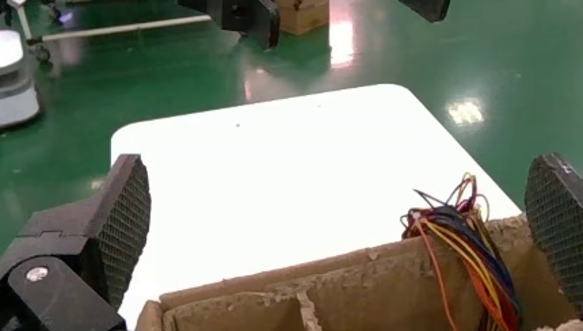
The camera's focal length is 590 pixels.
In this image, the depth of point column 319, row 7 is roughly 296 cm.
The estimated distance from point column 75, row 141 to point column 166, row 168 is 142 cm.
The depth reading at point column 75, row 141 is 223 cm.
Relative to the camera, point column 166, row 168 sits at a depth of 95 cm.
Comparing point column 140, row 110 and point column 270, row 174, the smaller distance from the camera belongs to point column 270, row 174.
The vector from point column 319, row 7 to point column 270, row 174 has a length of 219 cm.
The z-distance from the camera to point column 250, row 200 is 88 cm.
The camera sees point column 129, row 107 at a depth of 242 cm.
